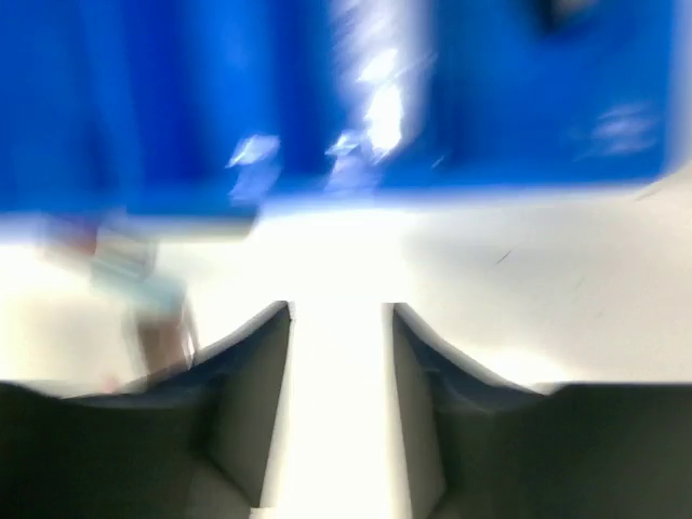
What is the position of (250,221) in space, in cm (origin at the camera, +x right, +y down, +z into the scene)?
(-7.1, -2.4, 28.7)

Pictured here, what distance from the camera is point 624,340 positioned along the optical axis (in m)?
0.255

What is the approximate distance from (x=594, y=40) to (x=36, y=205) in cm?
32.2

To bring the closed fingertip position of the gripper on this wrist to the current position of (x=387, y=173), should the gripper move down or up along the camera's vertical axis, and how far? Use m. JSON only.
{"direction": "up", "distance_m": 0.063}

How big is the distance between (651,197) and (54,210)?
0.359 meters

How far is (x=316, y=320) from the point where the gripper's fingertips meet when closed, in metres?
0.147

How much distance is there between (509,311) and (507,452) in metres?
0.237

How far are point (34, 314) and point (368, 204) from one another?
0.958 ft

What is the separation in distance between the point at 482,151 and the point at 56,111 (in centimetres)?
27.4

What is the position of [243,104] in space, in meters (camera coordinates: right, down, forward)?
(-0.071, -0.096, 0.267)

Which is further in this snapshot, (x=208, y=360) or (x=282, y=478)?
(x=282, y=478)

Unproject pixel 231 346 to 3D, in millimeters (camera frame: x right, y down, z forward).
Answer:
(-30, 22, 101)

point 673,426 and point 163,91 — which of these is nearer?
point 673,426

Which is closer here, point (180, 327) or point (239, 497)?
point (239, 497)

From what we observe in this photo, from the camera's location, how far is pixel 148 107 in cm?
24.6

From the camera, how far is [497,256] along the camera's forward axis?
0.259 m

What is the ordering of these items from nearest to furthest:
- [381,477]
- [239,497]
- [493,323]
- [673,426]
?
[673,426], [239,497], [493,323], [381,477]

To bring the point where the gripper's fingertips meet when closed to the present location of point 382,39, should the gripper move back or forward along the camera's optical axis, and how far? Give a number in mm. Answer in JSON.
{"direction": "forward", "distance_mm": 53}

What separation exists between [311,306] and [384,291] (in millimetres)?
52

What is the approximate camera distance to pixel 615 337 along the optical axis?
255 millimetres

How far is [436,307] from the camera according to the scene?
274 mm

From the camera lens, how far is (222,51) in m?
0.262

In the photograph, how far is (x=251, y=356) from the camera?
9.5cm

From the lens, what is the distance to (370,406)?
0.980 feet

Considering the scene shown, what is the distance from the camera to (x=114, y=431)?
0.155 ft

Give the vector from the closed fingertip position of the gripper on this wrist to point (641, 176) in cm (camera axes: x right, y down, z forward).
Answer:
(11.5, -4.9, 1.1)

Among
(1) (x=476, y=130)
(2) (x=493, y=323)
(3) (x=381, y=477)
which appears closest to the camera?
(1) (x=476, y=130)
